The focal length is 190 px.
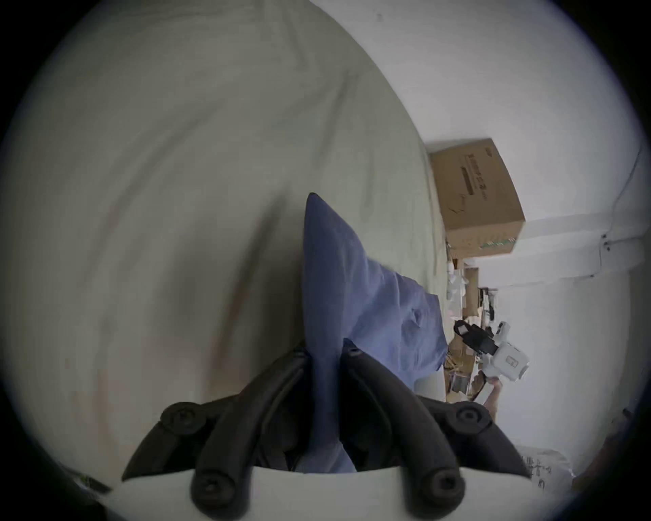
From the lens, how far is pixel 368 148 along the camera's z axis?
26.5 cm

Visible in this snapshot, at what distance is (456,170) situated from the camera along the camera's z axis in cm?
93.4

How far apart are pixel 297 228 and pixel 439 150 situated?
138.9cm

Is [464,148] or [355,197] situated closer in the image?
[355,197]

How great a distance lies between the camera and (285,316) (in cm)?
12.6

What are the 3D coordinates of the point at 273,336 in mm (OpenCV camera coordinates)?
(-34, 48, 116)

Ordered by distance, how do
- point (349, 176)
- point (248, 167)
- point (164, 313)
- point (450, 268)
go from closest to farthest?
point (164, 313), point (248, 167), point (349, 176), point (450, 268)

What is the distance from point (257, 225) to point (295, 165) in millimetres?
67

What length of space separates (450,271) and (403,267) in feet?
2.546

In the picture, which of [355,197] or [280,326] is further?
[355,197]

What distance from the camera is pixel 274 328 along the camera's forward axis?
117 millimetres

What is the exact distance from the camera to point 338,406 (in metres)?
0.078

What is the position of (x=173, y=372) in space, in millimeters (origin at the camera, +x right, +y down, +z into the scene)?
(-77, 56, 66)

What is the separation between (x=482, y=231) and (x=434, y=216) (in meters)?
0.464

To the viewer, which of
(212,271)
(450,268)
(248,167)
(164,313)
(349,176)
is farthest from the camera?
(450,268)

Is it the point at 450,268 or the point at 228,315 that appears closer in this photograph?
the point at 228,315

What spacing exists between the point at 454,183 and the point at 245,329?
1.270 metres

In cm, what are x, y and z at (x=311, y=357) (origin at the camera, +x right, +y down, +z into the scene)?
(-0.7, 4.9, 9.1)

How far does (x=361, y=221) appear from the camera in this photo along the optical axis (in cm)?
21.5

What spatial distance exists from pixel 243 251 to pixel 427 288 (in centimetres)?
45.5

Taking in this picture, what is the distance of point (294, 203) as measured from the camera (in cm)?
14.2

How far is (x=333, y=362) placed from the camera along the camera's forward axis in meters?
0.088

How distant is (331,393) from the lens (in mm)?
80
